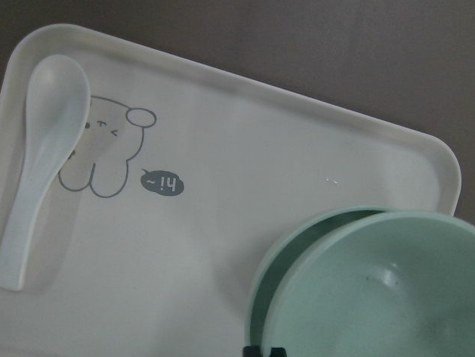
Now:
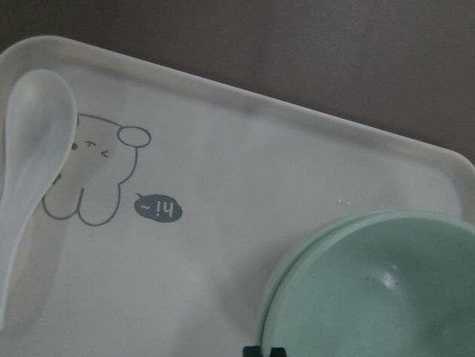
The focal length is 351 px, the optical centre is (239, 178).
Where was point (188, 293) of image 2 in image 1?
[188, 259]
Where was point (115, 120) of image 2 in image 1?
[124, 102]
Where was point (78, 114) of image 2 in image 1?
[91, 96]
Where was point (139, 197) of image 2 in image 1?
[145, 173]
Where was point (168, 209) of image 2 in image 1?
[171, 184]
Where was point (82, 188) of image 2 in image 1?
[94, 164]
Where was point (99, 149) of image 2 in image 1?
[109, 128]
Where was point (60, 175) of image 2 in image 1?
[75, 151]
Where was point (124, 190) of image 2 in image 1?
[131, 166]
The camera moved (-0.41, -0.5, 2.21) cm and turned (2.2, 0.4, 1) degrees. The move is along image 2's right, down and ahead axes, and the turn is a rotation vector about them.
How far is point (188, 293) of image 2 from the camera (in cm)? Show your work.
Same point in image 1: (188, 259)
Lens distortion: small
Without the rotation = (188, 259) rotated by (-2.2, -0.4, -1) degrees = (187, 274)
Shift in y = 274 - 293 = -19 px
Pixels from centre = 274 - 178 = 96 px
Depth = (focal length * move down - pixels from centre * move ahead) / shift = (351 * (-0.5) - 96 * 2.21) / (-19) = (-175.5 - 212.16) / (-19) = -387.66 / (-19) = 20.4 cm
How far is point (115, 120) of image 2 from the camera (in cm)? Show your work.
Same point in image 1: (124, 102)
Lens distortion: small
Without the rotation = (124, 102) rotated by (-2.2, -0.4, -1) degrees = (121, 118)
Shift in x = 121 - 115 = 6 px, too small to triangulate
Depth: about 20.5 cm
